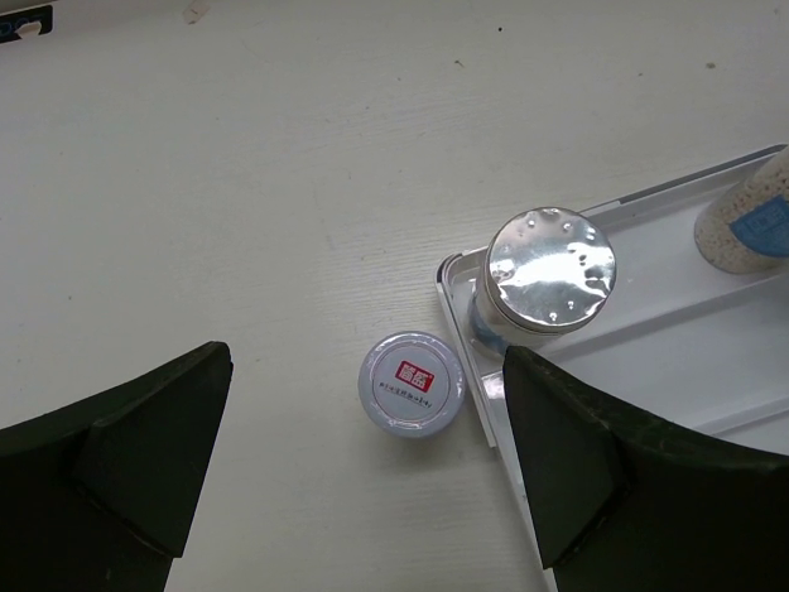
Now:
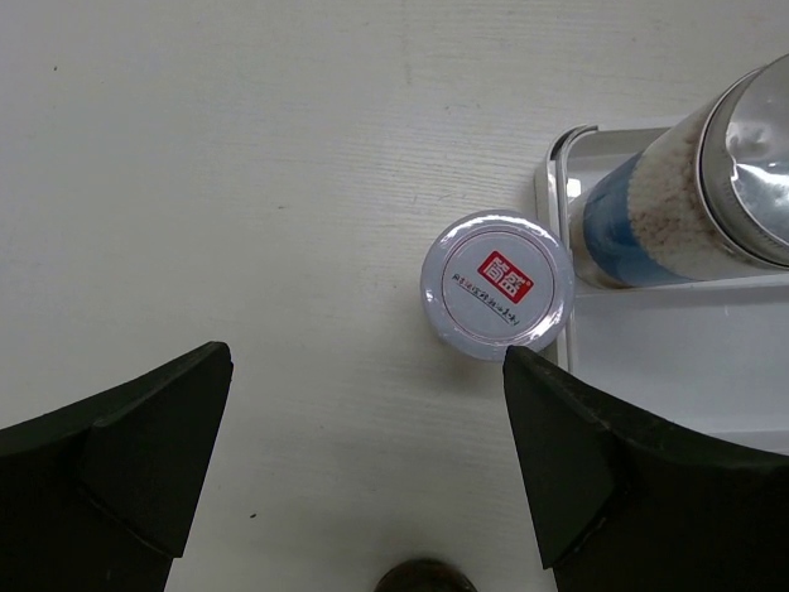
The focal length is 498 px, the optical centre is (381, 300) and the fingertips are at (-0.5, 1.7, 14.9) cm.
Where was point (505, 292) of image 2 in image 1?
[417, 386]
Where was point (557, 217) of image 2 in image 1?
[452, 319]
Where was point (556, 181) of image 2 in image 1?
[445, 295]
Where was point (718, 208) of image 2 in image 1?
[505, 310]
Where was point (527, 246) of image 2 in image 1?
[422, 352]
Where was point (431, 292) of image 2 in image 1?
[367, 399]
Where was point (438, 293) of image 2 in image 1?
[372, 399]
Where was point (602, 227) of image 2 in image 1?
[476, 322]
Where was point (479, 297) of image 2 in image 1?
[400, 394]
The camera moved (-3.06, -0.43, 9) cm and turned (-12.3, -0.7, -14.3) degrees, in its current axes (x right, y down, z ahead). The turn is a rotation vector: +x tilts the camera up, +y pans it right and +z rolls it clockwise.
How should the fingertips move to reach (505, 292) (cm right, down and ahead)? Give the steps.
Match in image 1: (417, 386)
Lens distortion: small
Without the rotation = (417, 386) rotated by (12.3, 0.7, 14.3) degrees = (414, 286)
Parallax in x = 414 − 505 = -91 px
Pixels from centre = 414 − 381 = 33 px
Depth = (focal length × move right − pixels from centre × move ahead) ÷ parallax = (498 × (-3.06) − 33 × 9) ÷ (-91) = (-1523.88 − 297) ÷ (-91) = -1820.88 ÷ (-91) = 20.0 cm
Right of the camera = (x − centre x) × depth ÷ focal length = (505 − 381) × 20.0 ÷ 498 = 5.0 cm
Down from the camera = (y − centre y) × depth ÷ focal length = (292 − 300) × 20.0 ÷ 498 = -0.3 cm
Offset = (right, down, depth) − fingertips = (5.0, -0.3, 20.0) − (-0.5, 1.7, 14.9) = (5.5, -2.0, 5.1) cm
Would closing now pinch that exact spot? no
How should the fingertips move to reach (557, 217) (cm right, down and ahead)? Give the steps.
Match in image 1: (452, 319)
Lens distortion: small
Without the rotation = (452, 319) rotated by (12.3, 0.7, 14.3) degrees = (465, 230)
Parallax in x = 465 − 557 = -92 px
Pixels from centre = 465 − 381 = 84 px
Depth = (focal length × move right − pixels from centre × move ahead) ÷ parallax = (498 × (-3.06) − 84 × 9) ÷ (-92) = (-1523.88 − 756) ÷ (-92) = -2279.88 ÷ (-92) = 24.8 cm
Right of the camera = (x − centre x) × depth ÷ focal length = (557 − 381) × 24.8 ÷ 498 = 8.8 cm
Down from the camera = (y − centre y) × depth ÷ focal length = (217 − 300) × 24.8 ÷ 498 = -4.1 cm
Offset = (right, down, depth) − fingertips = (8.8, -4.1, 24.8) − (-0.5, 1.7, 14.9) = (9.3, -5.8, 9.9) cm
Would closing now pinch that exact spot? no
